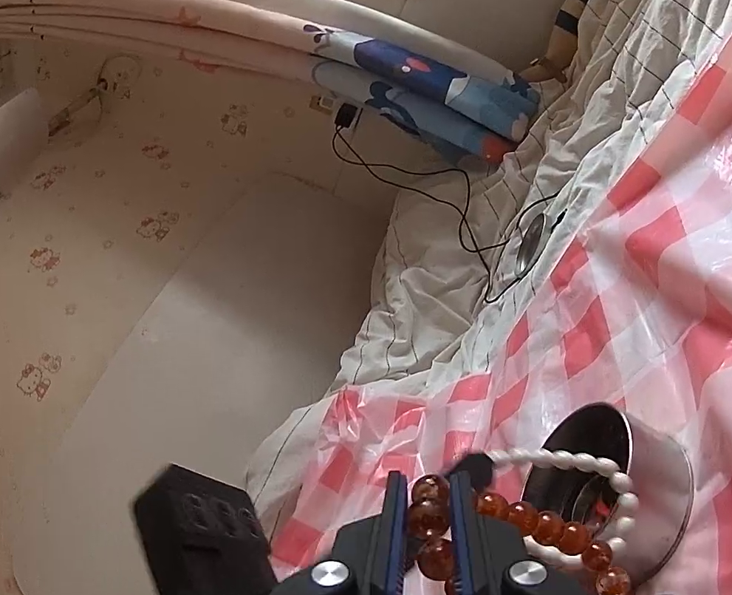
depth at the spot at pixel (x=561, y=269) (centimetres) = 43
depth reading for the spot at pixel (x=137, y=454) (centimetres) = 83
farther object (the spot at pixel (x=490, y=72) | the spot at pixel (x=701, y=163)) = spot at pixel (x=490, y=72)
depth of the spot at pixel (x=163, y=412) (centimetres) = 89
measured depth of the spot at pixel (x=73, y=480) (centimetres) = 75
